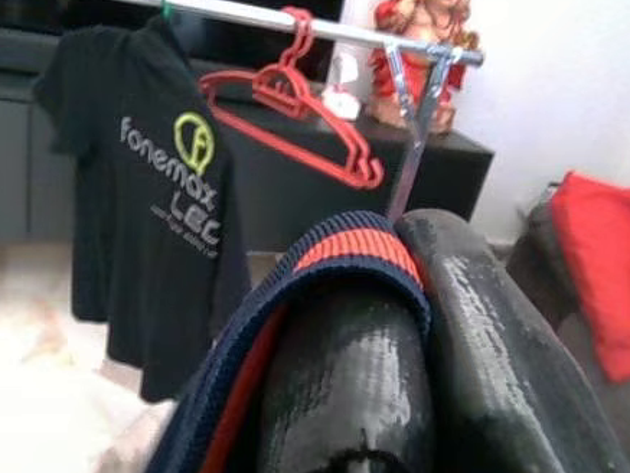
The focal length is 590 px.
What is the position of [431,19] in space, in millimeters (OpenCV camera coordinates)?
(317, -591, 1607)

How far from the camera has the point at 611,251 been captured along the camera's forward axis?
1035 mm

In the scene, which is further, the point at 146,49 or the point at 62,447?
the point at 62,447

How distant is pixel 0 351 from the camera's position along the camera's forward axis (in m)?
1.269

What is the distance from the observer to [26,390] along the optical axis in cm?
118.4

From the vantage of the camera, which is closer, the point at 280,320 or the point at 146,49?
the point at 280,320

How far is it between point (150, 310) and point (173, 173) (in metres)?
0.225

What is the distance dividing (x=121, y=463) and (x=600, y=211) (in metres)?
0.998

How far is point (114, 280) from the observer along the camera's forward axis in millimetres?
926

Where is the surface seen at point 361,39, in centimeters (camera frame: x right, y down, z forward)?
(6.6, -28.3, 84.8)

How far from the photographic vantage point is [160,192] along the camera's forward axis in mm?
807

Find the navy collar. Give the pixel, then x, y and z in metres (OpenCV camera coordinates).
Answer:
[335,264], at (0.002, 0.003, 0.064)

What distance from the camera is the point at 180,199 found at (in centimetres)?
78.4

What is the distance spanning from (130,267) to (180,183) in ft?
0.650

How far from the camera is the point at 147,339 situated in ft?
2.939

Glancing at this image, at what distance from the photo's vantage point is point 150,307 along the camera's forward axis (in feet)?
2.866

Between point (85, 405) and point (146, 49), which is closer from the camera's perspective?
point (146, 49)

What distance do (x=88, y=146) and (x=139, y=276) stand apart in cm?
21.4
